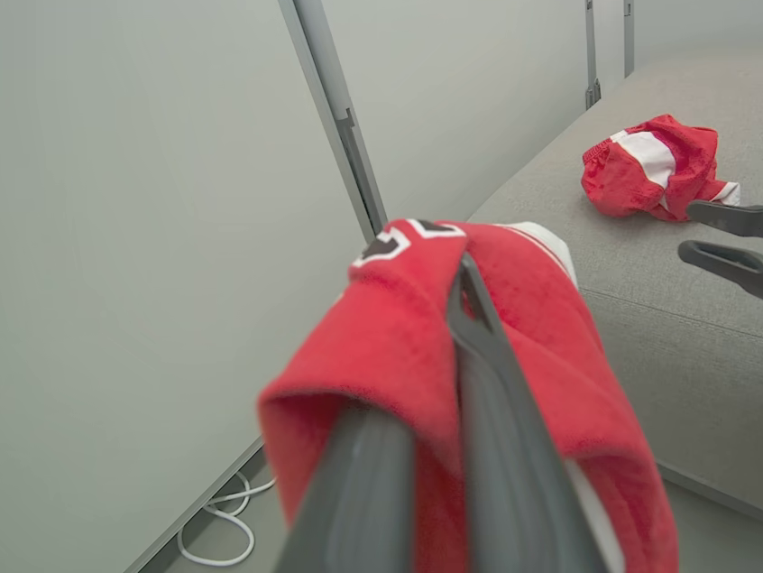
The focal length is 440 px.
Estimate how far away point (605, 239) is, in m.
0.533
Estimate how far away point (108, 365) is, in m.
0.553
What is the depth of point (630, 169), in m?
0.501
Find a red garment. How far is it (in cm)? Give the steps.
Position in the image: (650, 168)
Edges: (587, 195), (714, 155)
Apparent size = sqrt((714 - 587)^2 + (195 - 155)^2) = 133 px
Physical size ≈ 14.5 cm
Depth = focal length * physical size / apparent size = 440 * 14.5 / 133 = 48.0 cm
